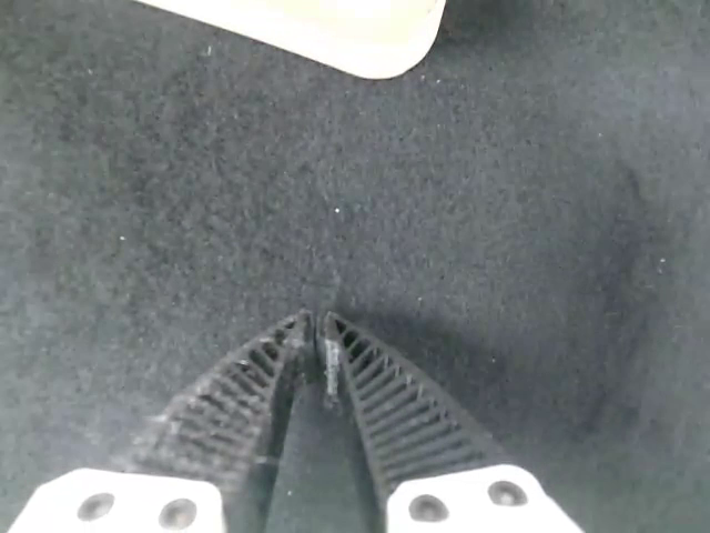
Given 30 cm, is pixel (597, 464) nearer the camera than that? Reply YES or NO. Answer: YES.
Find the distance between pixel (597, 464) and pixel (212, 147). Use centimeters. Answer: 13.7 cm.
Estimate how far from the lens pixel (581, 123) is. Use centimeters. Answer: 14.6 cm.
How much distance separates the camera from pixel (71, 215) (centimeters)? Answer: 12.7 cm.
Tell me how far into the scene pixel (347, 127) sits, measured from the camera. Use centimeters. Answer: 13.7 cm.
